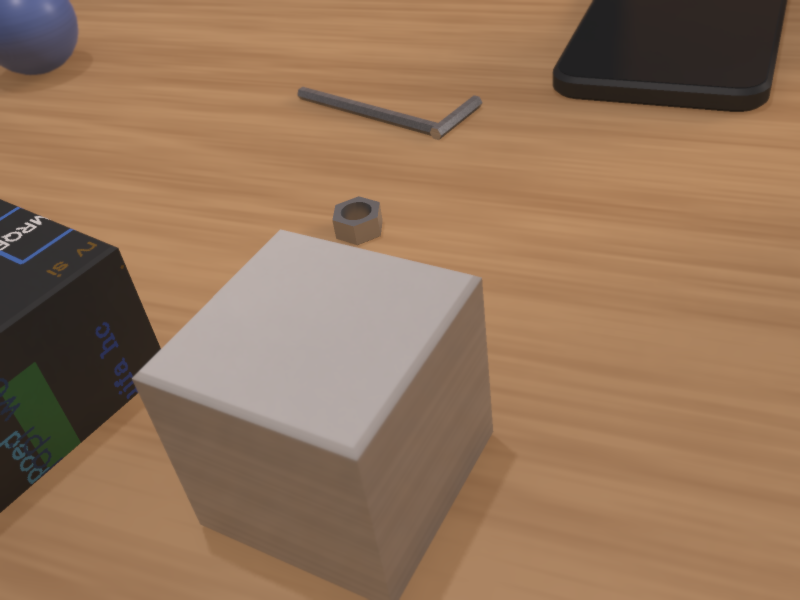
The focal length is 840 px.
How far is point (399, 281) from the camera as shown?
151 mm

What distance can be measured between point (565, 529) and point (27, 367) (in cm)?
11.3

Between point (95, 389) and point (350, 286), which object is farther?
point (95, 389)

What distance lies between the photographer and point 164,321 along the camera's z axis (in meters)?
0.221

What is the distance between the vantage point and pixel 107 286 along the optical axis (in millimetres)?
183

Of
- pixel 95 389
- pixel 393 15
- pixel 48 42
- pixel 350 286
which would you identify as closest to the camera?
pixel 350 286

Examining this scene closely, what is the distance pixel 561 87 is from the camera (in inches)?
11.15

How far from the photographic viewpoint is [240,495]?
151mm

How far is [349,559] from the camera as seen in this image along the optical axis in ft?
0.477

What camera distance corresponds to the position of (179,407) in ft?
0.459

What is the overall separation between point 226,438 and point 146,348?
68 mm

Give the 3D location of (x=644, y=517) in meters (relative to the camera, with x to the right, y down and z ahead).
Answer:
(0.046, 0.041, 0.159)

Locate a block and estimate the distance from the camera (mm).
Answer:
(328, 407), 130 mm

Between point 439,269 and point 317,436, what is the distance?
42 mm

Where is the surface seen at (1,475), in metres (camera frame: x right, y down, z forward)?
(-0.083, 0.037, 0.175)

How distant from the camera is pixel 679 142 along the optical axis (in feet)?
0.841

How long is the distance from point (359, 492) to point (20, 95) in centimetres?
28.3

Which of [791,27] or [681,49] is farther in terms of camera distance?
[791,27]
